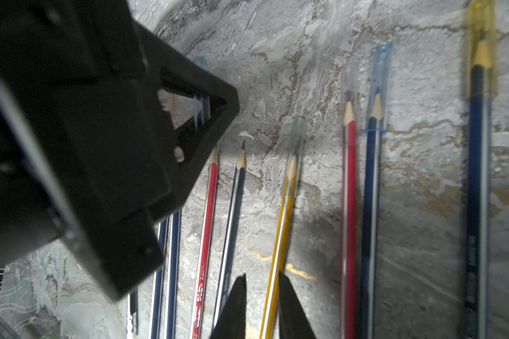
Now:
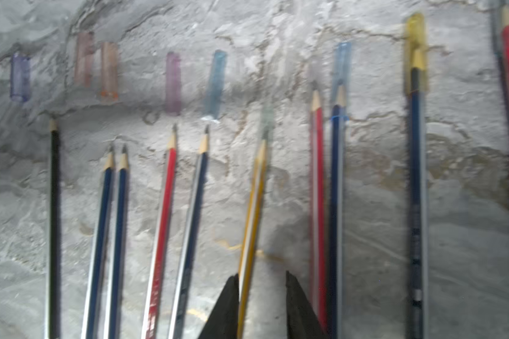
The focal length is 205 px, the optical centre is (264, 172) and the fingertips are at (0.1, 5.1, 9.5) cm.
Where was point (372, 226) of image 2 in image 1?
[414, 254]
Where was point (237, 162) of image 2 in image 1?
[269, 177]
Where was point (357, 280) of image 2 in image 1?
[393, 312]
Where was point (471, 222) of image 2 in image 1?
out of view
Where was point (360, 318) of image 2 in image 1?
out of view
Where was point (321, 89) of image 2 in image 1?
[356, 99]
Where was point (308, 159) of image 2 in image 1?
[340, 175]
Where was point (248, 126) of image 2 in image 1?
[280, 141]
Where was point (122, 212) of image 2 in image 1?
[177, 216]
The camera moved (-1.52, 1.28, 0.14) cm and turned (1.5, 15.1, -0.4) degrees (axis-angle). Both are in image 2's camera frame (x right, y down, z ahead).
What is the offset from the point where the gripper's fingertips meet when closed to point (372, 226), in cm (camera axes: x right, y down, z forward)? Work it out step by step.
In image 1: (414, 254)
Lens distortion: small
Without the rotation = (414, 254) rotated by (-1.5, -15.1, 0.4) degrees = (344, 249)
Shift in x = 344 - 372 = -28 px
Pixels from centre = 344 - 264 = 80 px
Depth = (focal length * move right - pixels from centre * move ahead) / shift = (205 * (-1.52) - 80 * 0.14) / (-28) = (-311.6 - 11.2) / (-28) = -322.8 / (-28) = 11.5 cm
Right of the camera ~ 6.1 cm
Down from the camera ~ 2.8 cm
Offset = (right, down, depth) - fingertips = (6.1, 2.8, 11.5) - (0.1, 5.1, 9.5) = (6.0, -2.3, 2.0) cm
Between the fingers? no
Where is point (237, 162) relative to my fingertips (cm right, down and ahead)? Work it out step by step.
In image 1: (269, 177)
Lens distortion: small
Without the rotation = (269, 177) rotated by (-1.5, -15.1, 0.4) degrees = (214, 182)
Shift in x = 214 - 237 = -23 px
Pixels from centre = 214 - 264 = -50 px
Depth = (focal length * move right - pixels from centre * move ahead) / shift = (205 * (-1.52) - (-50) * 0.14) / (-23) = (-311.6 - (-7)) / (-23) = -304.6 / (-23) = 13.2 cm
Right of the camera = (x - centre x) * depth / focal length = (237 - 264) * 13.2 / 205 = -1.7 cm
Down from the camera = (y - centre y) * depth / focal length = (162 - 172) * 13.2 / 205 = -0.6 cm
Offset = (right, down, depth) - fingertips = (-1.7, -0.6, 13.2) - (0.1, 5.1, 9.5) = (-1.8, -5.7, 3.7) cm
Between the fingers? no
